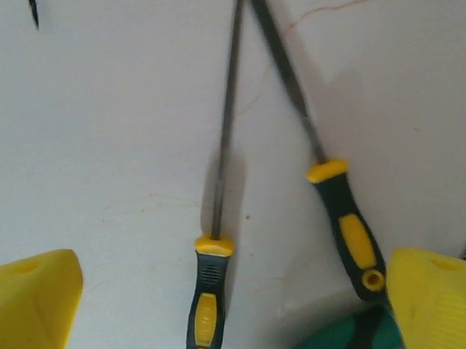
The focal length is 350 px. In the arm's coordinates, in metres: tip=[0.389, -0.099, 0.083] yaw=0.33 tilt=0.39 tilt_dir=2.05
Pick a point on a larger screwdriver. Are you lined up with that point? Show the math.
Larger screwdriver: pixel (355, 242)
Spot straight below the gripper: (242, 207)
Error right in the image ≈ 0.045 m
Error up in the image ≈ -0.010 m
Image right, in the arm's axes = (cos(yaw), sin(yaw)) = (cos(0.33), sin(0.33)) = (0.946, 0.324)
Image up, in the arm's axes = (-sin(yaw), cos(yaw)) = (-0.324, 0.946)
Move = error right × image right + error up × image up = 0.045 × (0.946, 0.324) + (-0.010) × (-0.324, 0.946) = (0.046, 0.005) m
Goal = tip + move = (0.389, -0.099) + (0.046, 0.005) = (0.435, -0.094) m
Length of the move = √(0.046² + 0.005²) = 0.046 m
Lined up (within 0.02 m)? 0.046 ≥ 0.02, so no
